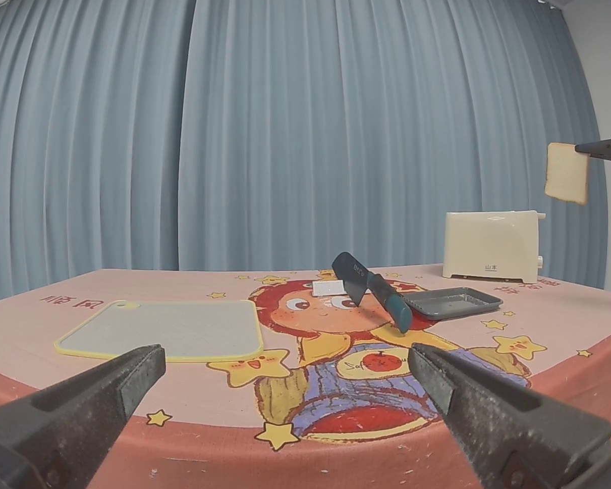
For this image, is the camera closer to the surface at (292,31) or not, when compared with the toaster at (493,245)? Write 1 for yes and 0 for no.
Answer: 0
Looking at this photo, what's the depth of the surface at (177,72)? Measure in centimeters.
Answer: Maybe 105.4 cm.
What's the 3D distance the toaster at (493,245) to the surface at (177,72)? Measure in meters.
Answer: 1.462 m
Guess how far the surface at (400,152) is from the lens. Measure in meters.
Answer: The depth is 1.249 m.
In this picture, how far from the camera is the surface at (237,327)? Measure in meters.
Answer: Estimated at 0.340 m.
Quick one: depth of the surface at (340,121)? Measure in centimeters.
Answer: 119.2 cm or so.
